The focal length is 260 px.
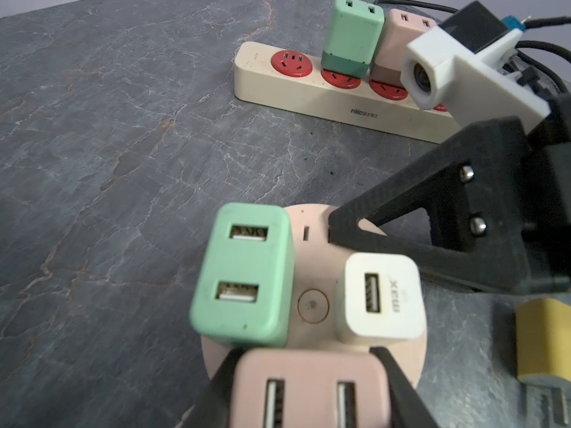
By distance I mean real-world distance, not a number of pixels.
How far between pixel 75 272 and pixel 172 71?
18.6 centimetres

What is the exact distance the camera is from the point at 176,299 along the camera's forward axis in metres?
0.149

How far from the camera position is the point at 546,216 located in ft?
0.277

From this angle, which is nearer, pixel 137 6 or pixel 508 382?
pixel 508 382

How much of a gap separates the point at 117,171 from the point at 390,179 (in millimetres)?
177

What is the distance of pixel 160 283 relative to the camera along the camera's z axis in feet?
0.500

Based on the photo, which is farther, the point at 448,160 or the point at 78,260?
the point at 78,260

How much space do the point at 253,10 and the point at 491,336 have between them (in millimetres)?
406

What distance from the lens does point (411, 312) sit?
0.075m

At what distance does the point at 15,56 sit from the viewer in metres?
0.239

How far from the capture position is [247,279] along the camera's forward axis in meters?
0.073

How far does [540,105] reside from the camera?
0.343 feet

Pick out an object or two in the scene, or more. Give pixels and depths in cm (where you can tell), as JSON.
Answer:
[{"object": "grey stone-patterned table", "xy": [84, 164], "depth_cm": 18.9}, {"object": "mint-green charger", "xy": [243, 274], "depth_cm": 7.4}, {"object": "round pink plastic socket disc", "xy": [315, 272]}, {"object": "small white single-port charger", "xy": [380, 297], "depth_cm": 7.8}, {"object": "square pale-pink two-port charger plug", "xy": [309, 397], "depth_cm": 6.1}]

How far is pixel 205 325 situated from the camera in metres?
0.068

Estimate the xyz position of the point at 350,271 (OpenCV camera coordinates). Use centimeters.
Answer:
(2.1, 1.7, 8.2)

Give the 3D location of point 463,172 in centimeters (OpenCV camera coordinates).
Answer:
(7.1, -1.5, 10.2)

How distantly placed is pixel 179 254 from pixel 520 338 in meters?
0.209

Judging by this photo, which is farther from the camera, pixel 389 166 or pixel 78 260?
pixel 389 166
